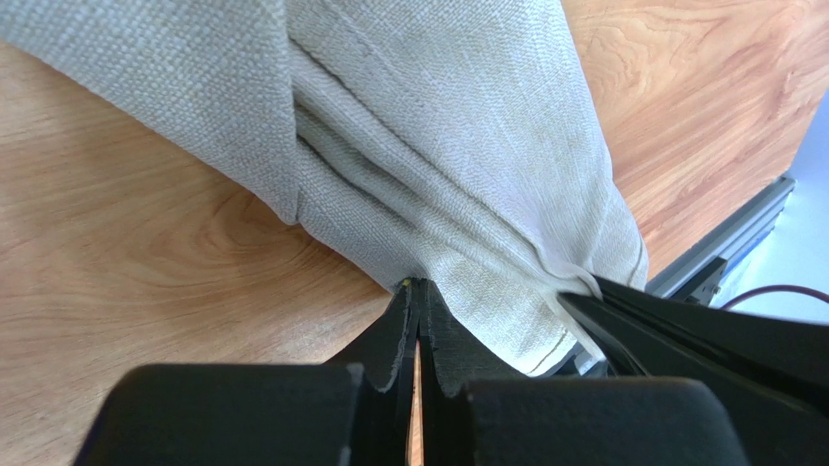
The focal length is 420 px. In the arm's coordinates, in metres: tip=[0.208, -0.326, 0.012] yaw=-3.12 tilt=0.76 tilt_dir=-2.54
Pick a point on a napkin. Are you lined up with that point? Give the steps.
Napkin: at (438, 146)
Going straight down, the gripper lands at: (409, 283)
Gap right in the image ~ 0.006 m
Gap up in the image ~ 0.052 m
Image right, in the arm's axes = (cos(yaw), sin(yaw)) = (cos(-3.12), sin(-3.12)) = (-1.000, -0.022)
Image up, in the arm's axes = (-sin(yaw), cos(yaw)) = (0.022, -1.000)
Move = gap right * image right + gap up * image up = 0.006 * (-1.000, -0.022) + 0.052 * (0.022, -1.000) = (-0.005, -0.052) m
Target = tip + move = (0.208, -0.326) + (-0.005, -0.052) = (0.203, -0.378) m
Distance to move = sqrt((-0.005)**2 + (-0.052)**2) = 0.052 m
Lined up (within 0.02 m)? 0.052 >= 0.02, so no
